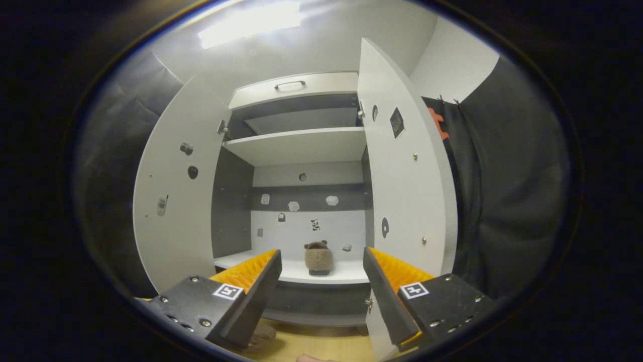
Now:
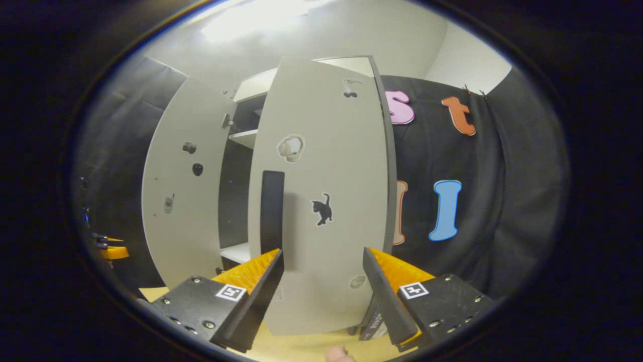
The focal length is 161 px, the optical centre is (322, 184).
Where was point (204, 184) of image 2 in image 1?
[198, 189]
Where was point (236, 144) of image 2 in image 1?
[229, 152]
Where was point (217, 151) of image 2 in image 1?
[212, 155]
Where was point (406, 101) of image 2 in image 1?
hidden
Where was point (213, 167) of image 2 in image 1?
[207, 172]
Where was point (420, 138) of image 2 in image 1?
hidden
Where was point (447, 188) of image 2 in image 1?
hidden
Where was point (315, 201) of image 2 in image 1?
moved
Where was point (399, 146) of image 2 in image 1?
hidden
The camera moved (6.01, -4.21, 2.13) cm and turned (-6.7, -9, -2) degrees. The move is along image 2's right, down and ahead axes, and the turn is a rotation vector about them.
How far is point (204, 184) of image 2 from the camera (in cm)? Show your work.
Match in image 1: (198, 189)
Lens distortion: too large to triangulate
Estimated depth ≈ 38.8 cm
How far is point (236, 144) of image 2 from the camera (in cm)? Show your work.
Match in image 1: (229, 152)
Lens distortion: too large to triangulate
Estimated depth ≈ 52.8 cm
